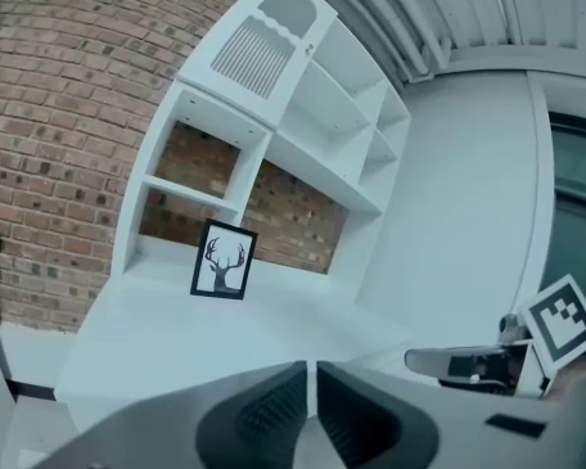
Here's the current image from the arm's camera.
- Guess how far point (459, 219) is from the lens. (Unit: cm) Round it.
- Roughly 88 cm from the viewpoint.
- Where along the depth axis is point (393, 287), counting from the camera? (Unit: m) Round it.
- Looks like 1.05 m.
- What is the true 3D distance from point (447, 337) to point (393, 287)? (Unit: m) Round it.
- Estimated: 0.43 m.
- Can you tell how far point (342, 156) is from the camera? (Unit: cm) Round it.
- Point (342, 156) sits about 88 cm away.
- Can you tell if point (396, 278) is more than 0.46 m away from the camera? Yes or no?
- Yes
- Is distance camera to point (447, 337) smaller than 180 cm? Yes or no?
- Yes
